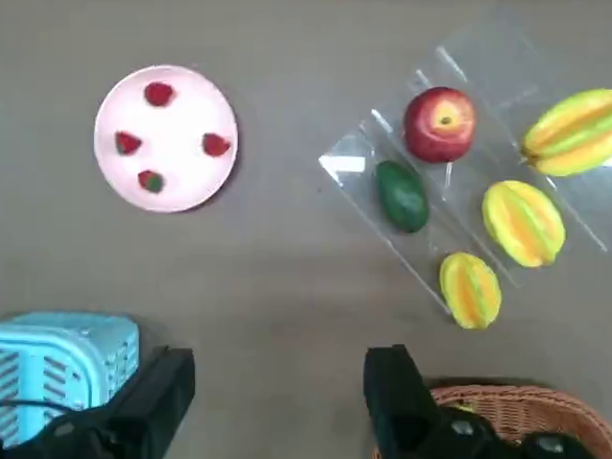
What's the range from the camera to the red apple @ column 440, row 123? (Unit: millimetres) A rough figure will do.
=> 412
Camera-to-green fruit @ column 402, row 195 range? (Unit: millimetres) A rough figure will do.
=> 494
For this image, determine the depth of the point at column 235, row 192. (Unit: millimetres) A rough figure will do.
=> 582
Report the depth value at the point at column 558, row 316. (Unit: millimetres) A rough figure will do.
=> 591
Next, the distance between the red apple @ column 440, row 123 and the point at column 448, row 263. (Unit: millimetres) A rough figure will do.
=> 190
